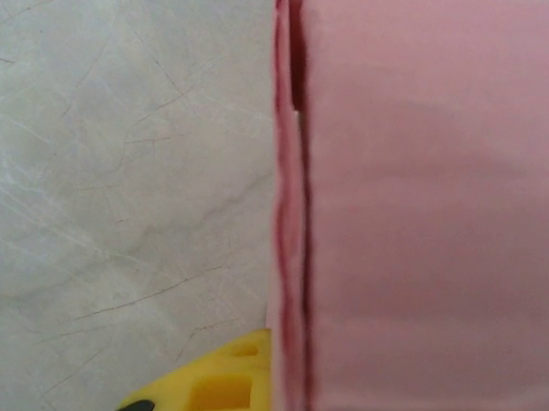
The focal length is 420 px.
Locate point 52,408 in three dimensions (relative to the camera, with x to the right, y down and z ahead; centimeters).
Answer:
(-5.9, 5.4, 11.2)

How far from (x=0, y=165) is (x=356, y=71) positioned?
0.120 meters

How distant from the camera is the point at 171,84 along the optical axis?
135mm

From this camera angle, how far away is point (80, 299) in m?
0.118

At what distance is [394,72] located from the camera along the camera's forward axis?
6.07 inches

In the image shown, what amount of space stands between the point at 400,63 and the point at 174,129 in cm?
8.9

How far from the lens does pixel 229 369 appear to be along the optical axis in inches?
2.87

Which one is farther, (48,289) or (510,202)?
(510,202)

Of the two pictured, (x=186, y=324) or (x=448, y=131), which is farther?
(x=448, y=131)

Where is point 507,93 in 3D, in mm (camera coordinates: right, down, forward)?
(93, -45, 162)

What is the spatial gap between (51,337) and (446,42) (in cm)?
17.3

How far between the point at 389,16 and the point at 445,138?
0.055 meters

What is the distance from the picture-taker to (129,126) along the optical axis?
0.130m

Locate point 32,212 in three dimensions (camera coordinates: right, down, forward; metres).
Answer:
(-0.070, 0.002, 0.120)

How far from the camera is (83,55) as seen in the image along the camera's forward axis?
0.434 ft

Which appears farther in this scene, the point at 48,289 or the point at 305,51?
the point at 305,51

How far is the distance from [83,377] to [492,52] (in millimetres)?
188

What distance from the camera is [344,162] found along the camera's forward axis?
13.4 centimetres

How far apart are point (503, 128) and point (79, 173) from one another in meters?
0.150

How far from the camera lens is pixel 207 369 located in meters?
0.073

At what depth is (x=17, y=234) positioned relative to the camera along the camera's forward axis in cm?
11.8
